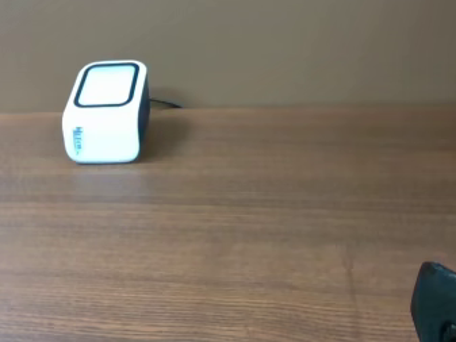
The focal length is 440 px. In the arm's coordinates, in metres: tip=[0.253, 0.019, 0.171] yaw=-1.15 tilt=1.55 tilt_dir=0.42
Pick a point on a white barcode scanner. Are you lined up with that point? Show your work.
White barcode scanner: pixel (104, 118)
Where the gripper would land if lowered straight down: below the image
Error right in the image ≈ -0.120 m
Error up in the image ≈ 0.377 m
Image right, in the arm's axes = (cos(yaw), sin(yaw)) = (cos(-1.15), sin(-1.15)) = (0.408, -0.913)
Image up, in the arm's axes = (-sin(yaw), cos(yaw)) = (0.913, 0.408)
Move = error right × image right + error up × image up = -0.120 × (0.408, -0.913) + 0.377 × (0.913, 0.408) = (0.295, 0.263) m
Target = tip + move = (0.253, 0.019) + (0.295, 0.263) = (0.548, 0.282) m
Length of the move = √(0.295² + 0.263²) = 0.395 m
Lined up (within 0.02 m)? 0.395 ≥ 0.02, so no
